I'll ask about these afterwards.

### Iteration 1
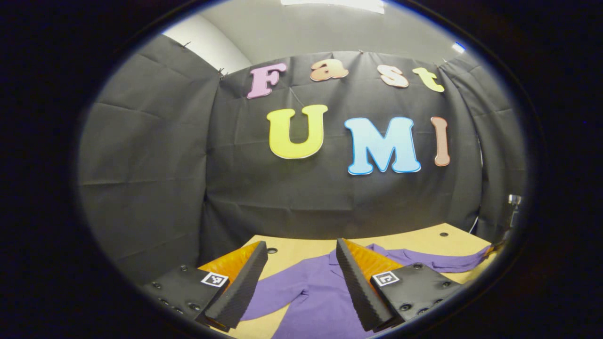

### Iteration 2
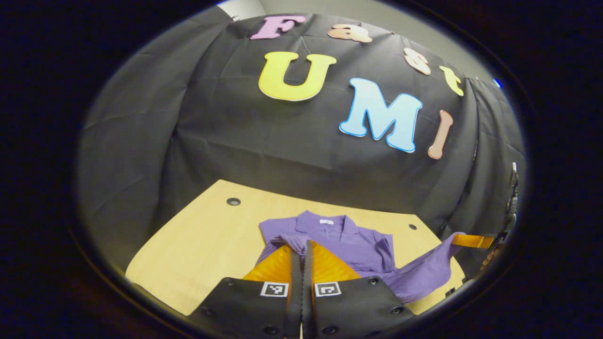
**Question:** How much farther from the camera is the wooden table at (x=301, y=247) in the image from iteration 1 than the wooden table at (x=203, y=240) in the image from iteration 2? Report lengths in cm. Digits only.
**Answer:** 31

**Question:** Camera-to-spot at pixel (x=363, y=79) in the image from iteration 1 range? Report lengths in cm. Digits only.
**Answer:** 73

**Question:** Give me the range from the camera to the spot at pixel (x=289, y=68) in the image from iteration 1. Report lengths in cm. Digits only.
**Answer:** 91

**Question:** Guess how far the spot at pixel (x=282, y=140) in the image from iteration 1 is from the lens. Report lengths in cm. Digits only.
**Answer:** 84

